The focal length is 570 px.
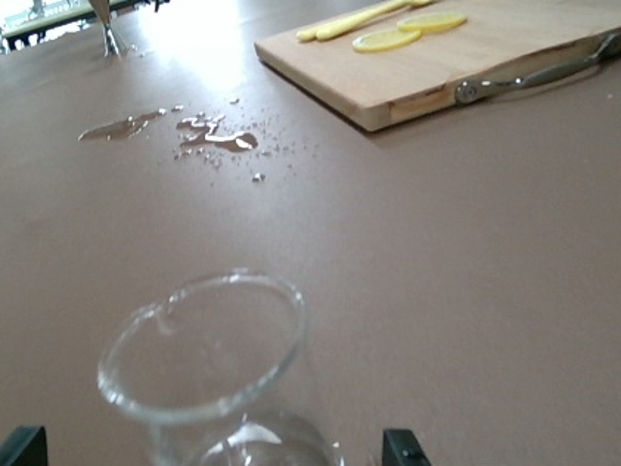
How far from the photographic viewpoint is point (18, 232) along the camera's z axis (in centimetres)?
36.7

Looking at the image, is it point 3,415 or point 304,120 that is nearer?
point 3,415

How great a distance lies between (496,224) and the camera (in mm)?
251

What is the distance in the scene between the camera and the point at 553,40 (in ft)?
1.28

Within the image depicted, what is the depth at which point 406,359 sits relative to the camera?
193 mm

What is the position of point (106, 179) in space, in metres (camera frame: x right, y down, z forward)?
(-0.153, -0.040, 0.416)

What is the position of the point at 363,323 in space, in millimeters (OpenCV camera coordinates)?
(19, 33, 213)

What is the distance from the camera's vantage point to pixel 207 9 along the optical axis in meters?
1.16

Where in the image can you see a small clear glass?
[226, 423]

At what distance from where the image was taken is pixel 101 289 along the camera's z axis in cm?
27.6

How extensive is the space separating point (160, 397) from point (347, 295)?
3.22 inches

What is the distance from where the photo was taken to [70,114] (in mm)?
640

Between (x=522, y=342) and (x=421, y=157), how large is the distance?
0.16m

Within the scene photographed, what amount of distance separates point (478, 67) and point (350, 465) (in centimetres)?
29.3

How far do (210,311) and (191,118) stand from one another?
301 mm

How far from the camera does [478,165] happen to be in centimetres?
30.0

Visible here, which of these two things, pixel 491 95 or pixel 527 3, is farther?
pixel 527 3

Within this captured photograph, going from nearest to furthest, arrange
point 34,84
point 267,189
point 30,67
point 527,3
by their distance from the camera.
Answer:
point 267,189 → point 527,3 → point 34,84 → point 30,67
